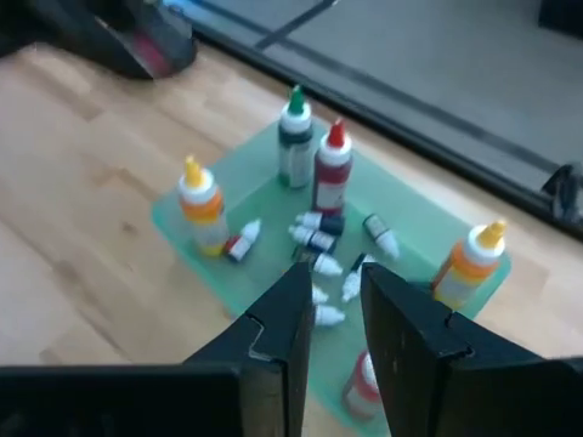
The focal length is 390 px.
I need to know which is nearer the camera, the spot at pixel 222,312 or the red-capped bottle near 363,378.
The red-capped bottle near 363,378 is nearer the lens.

I'm trying to figure out how much farther back the spot at pixel 570,121 is than the flat teal-green tray near 272,250. Any idea?
1.38 meters, approximately.

How far into the scene is the spot at pixel 366,27, counting from the camera?
Estimated at 2.21 meters.

How much distance lies between the flat teal-green tray near 272,250 and the red-capped bottle near 363,378, point to point?
~0.18 meters

Could you check if the spot at pixel 89,214 is closer to the camera than 0.2 meters? True or false?
false

How far away does the spot at pixel 275,152 sit from the point where this was shot?
I'd estimate 0.43 meters.

